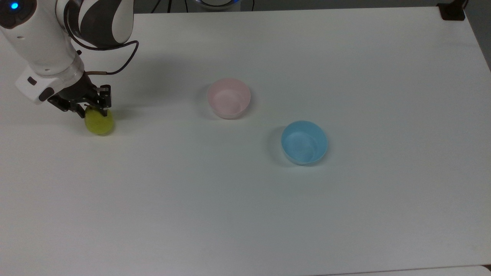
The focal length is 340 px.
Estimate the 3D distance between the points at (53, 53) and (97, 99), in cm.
21.5
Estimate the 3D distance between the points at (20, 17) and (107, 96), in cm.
26.6
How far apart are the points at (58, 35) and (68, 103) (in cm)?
25.9
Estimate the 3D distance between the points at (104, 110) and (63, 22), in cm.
27.4
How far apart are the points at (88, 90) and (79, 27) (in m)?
0.176
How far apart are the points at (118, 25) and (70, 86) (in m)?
0.191
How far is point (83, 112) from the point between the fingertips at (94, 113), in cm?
2.7
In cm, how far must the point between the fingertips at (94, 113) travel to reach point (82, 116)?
3.0
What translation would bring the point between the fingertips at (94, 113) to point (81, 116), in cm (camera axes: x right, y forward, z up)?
-2.5, -1.4, -0.9
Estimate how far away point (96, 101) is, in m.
0.802
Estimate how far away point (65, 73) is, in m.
0.654
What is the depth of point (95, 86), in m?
0.775
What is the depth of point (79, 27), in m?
0.605
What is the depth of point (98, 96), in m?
0.815
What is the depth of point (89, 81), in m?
0.748
